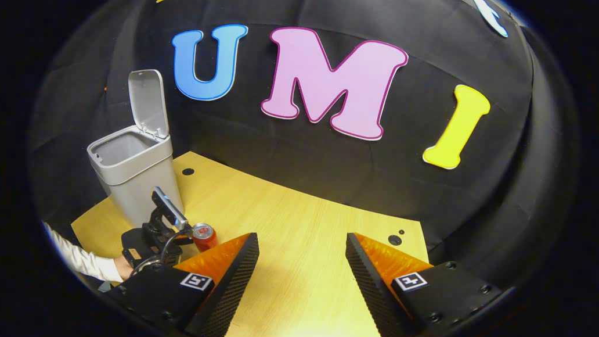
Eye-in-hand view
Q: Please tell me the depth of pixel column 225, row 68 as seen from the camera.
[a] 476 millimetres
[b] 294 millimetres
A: a
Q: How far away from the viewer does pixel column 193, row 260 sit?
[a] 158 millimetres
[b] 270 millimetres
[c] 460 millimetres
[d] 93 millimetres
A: d
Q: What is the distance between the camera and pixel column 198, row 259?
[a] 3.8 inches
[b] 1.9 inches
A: a
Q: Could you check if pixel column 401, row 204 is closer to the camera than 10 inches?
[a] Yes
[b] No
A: b
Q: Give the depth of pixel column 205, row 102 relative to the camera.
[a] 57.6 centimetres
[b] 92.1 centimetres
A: a
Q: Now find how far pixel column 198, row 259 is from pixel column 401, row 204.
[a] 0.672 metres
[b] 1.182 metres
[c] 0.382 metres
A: a
